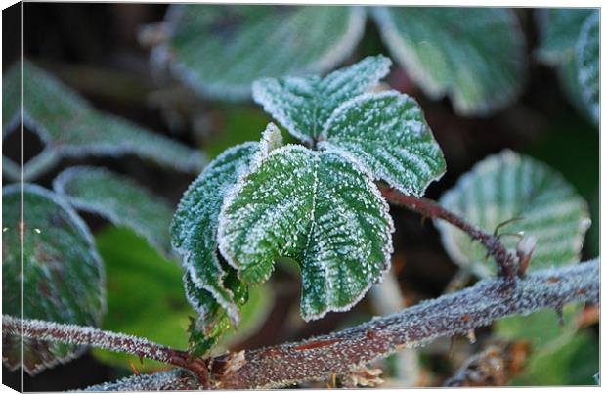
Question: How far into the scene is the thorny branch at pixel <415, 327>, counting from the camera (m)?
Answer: It's about 0.309 meters away.

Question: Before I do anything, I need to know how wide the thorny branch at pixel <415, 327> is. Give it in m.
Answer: I'd put it at 0.009 meters.

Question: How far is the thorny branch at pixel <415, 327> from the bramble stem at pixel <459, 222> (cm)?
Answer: Straight line: 2.7 centimeters.

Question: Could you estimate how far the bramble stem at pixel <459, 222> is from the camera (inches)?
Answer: 12.1 inches or so.

